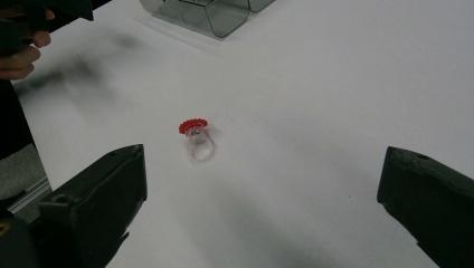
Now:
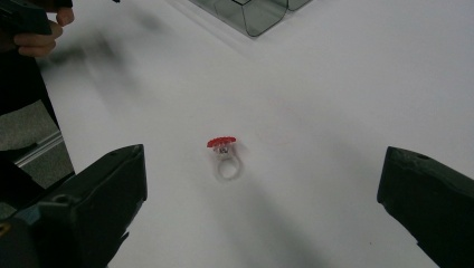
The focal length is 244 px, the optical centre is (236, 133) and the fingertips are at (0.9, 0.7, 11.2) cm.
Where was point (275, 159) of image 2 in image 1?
[248, 135]
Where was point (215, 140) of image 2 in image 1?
[185, 123]
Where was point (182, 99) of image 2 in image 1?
[156, 99]
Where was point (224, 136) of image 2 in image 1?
[195, 118]
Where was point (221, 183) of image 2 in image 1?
[196, 166]
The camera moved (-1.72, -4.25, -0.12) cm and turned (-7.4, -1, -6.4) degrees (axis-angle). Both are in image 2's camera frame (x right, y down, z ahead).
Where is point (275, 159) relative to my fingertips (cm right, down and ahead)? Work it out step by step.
Match in image 1: (248, 135)
Lens distortion: small
Without the rotation = (248, 135) rotated by (7.4, 1, 6.4) degrees = (254, 105)
Parallax in y = 105 − 159 = -54 px
Pixels from centre = 105 − 133 = -28 px
Depth = (focal length × move down − pixels from centre × move ahead) / parallax = (244 × (-4.25) − (-28) × (-0.12)) / (-54) = (-1037 − 3.36) / (-54) = -1040.36 / (-54) = 19.3 cm
Right of the camera = (x − centre x) × depth / focal length = (275 − 236) × 19.3 / 244 = 3.1 cm
Down from the camera = (y − centre y) × depth / focal length = (159 − 133) × 19.3 / 244 = 2.1 cm
Offset = (right, down, depth) − fingertips = (3.1, 2.1, 19.3) − (0.9, 0.7, 11.2) = (2.2, 1.4, 8.1) cm
Would closing now pinch that exact spot? no
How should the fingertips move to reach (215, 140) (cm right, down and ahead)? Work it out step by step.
Match in image 1: (185, 123)
Lens distortion: small
Without the rotation = (185, 123) rotated by (7.4, 1, 6.4) degrees = (192, 86)
Parallax in y = 86 − 140 = -54 px
Pixels from centre = 86 − 133 = -47 px
Depth = (focal length × move down − pixels from centre × move ahead) / parallax = (244 × (-4.25) − (-47) × (-0.12)) / (-54) = (-1037 − 5.64) / (-54) = -1042.64 / (-54) = 19.3 cm
Right of the camera = (x − centre x) × depth / focal length = (215 − 236) × 19.3 / 244 = -1.7 cm
Down from the camera = (y − centre y) × depth / focal length = (140 − 133) × 19.3 / 244 = 0.6 cm
Offset = (right, down, depth) − fingertips = (-1.7, 0.6, 19.3) − (0.9, 0.7, 11.2) = (-2.6, -0.1, 8.1) cm
Would closing now pinch that exact spot? no
